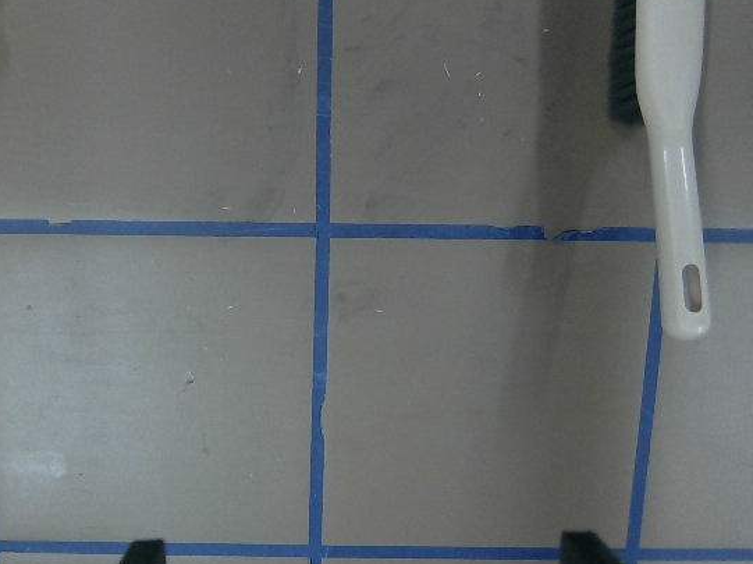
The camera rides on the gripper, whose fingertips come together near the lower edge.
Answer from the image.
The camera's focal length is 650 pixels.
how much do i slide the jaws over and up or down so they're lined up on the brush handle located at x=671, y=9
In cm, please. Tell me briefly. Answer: 19.7 cm to the right and 21.5 cm up.
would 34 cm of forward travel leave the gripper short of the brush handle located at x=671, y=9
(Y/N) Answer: N
